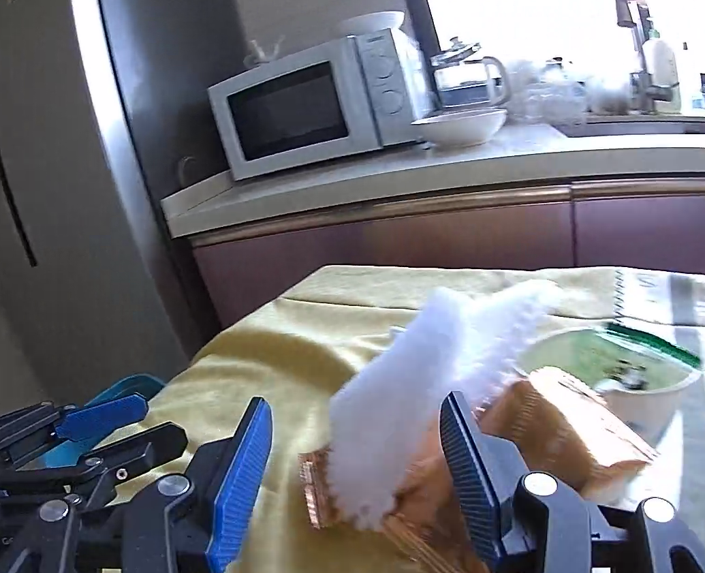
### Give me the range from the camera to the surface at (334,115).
roughly 81.2cm

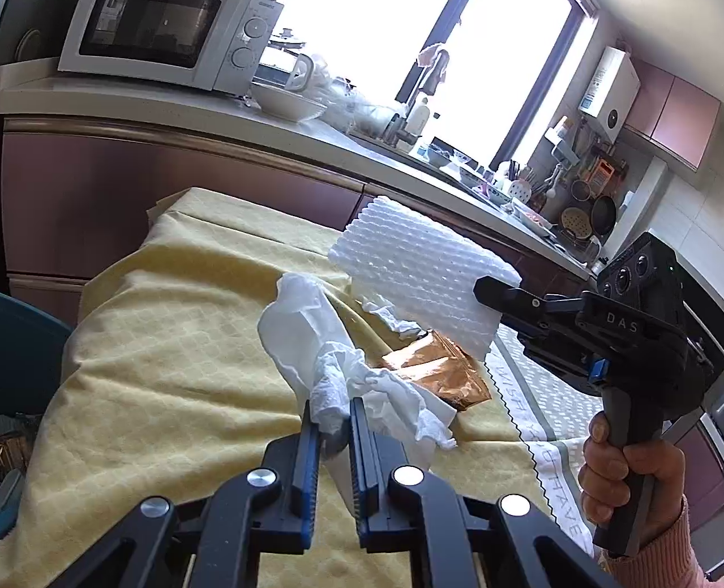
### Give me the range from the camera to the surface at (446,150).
roughly 142.3cm

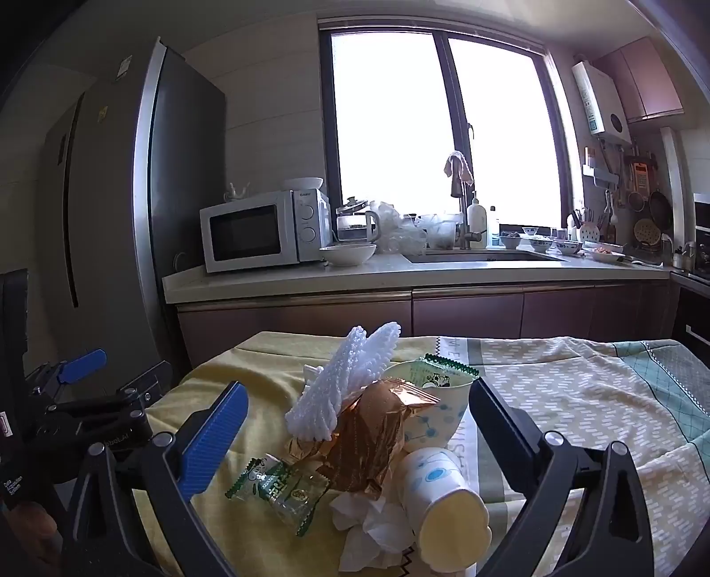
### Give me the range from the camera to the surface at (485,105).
roughly 109.7cm

